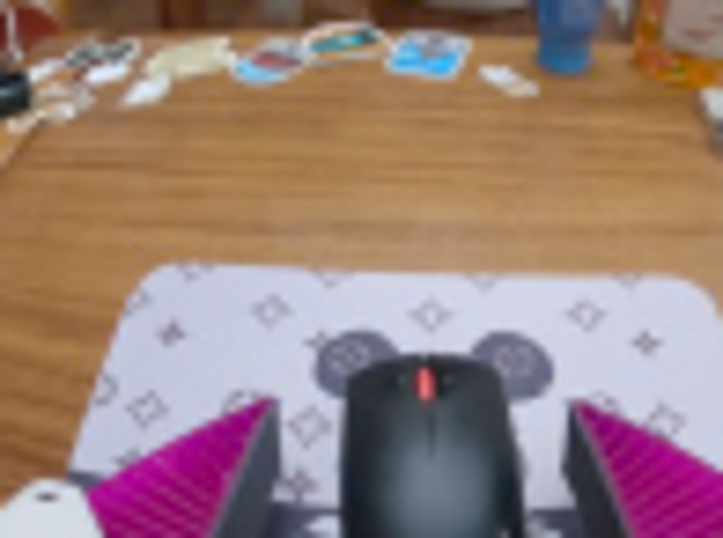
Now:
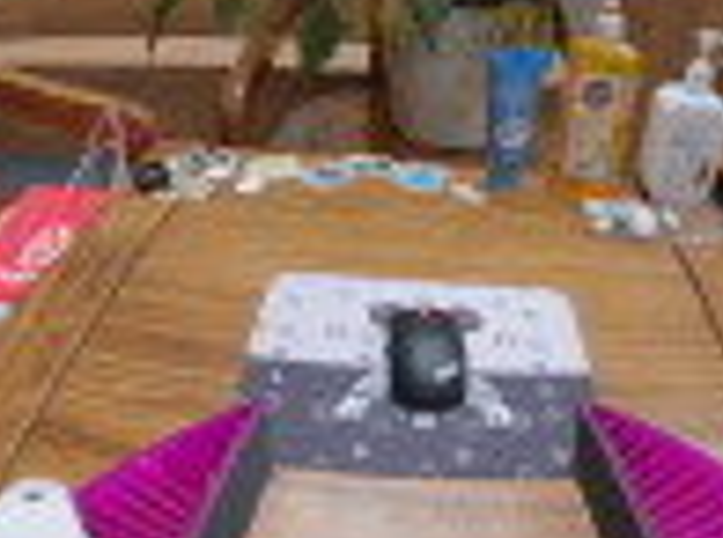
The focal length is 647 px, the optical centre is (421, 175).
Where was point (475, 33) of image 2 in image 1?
out of view
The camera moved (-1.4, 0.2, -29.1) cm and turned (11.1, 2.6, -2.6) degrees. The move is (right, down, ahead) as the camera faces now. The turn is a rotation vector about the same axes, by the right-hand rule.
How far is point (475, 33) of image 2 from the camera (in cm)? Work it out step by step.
Match in image 1: out of view, so can't triangulate
Depth by eye ≈ 106.5 cm
